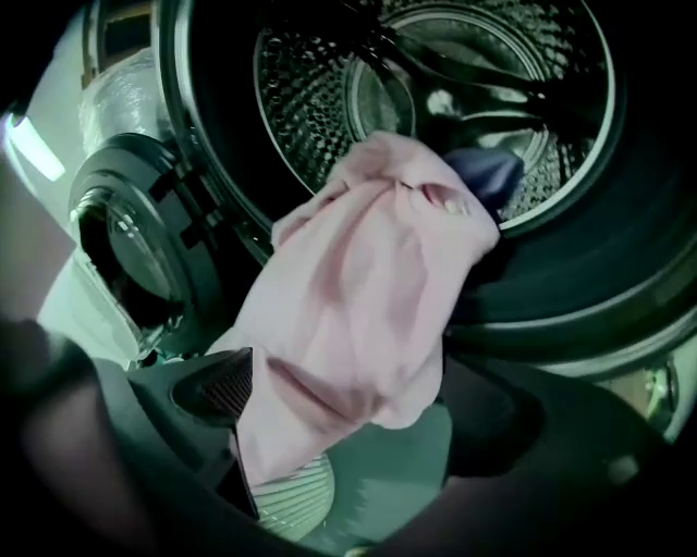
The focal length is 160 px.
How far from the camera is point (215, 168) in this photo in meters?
0.14

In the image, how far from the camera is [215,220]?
0.18 meters

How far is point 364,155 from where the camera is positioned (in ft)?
0.52

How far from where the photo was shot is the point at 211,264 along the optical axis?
7.83 inches

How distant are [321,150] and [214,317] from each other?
43.3 cm

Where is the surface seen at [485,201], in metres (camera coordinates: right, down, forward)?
(0.152, -0.082, 0.142)

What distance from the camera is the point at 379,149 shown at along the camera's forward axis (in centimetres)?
15.3

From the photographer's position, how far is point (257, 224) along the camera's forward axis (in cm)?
18.9

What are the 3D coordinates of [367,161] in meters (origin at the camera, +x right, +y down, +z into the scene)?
(0.021, -0.124, 0.157)

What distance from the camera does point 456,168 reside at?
15.2 cm

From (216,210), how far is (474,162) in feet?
1.07

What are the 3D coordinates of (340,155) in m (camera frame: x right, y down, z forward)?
(-0.021, -0.319, 0.377)

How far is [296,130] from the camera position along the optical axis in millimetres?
280

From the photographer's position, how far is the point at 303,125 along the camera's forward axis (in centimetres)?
28.7
